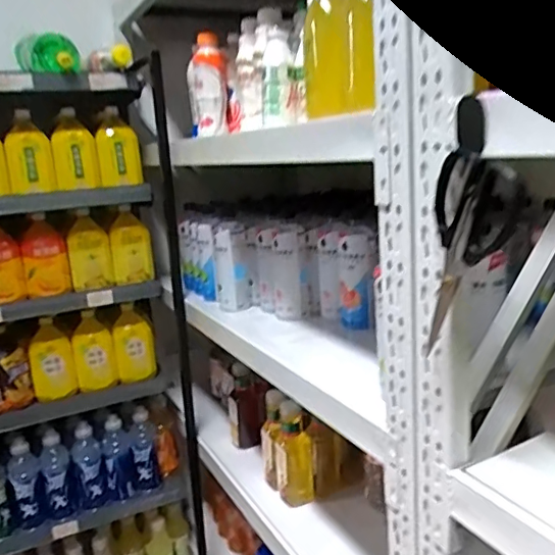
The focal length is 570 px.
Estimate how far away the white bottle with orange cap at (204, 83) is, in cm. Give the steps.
Edges: (206, 30), (209, 136)
Physical size ≈ 21.6 cm
Size in pixels = √((209 - 206)² + (136 - 30)²) = 106 px
Depth = focal length · physical size / size in pixels = 570 · 21.6 / 106 = 116.2 cm
